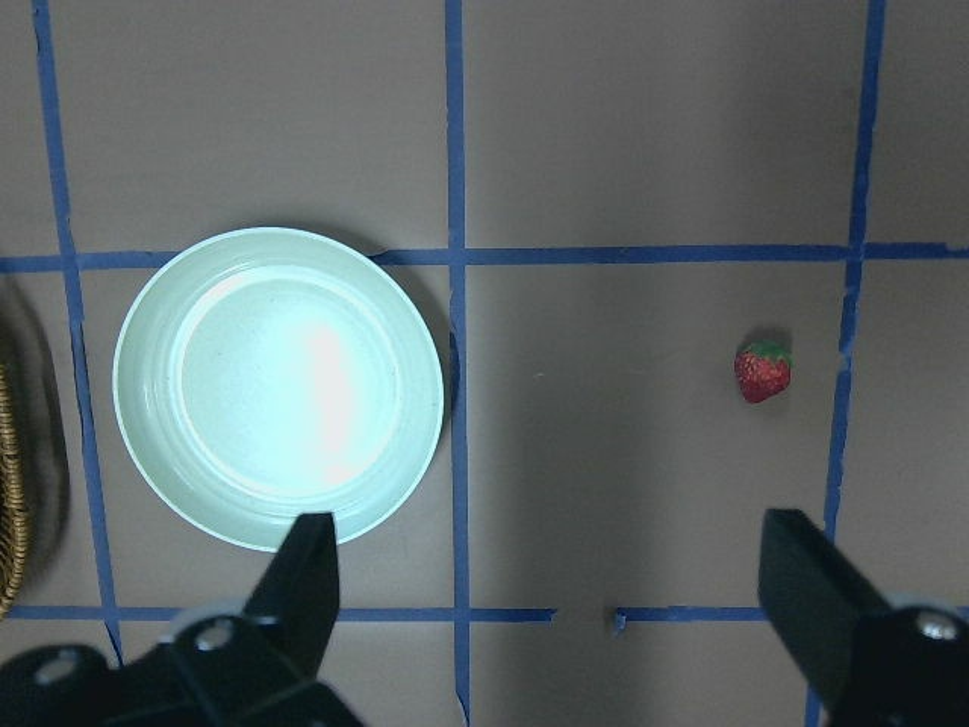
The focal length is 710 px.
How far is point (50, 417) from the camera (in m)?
0.449
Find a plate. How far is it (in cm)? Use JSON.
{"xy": [280, 390], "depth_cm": 43.7}
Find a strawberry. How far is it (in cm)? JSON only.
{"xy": [762, 367], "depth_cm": 40.6}
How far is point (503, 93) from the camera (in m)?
0.406
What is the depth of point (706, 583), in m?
0.463
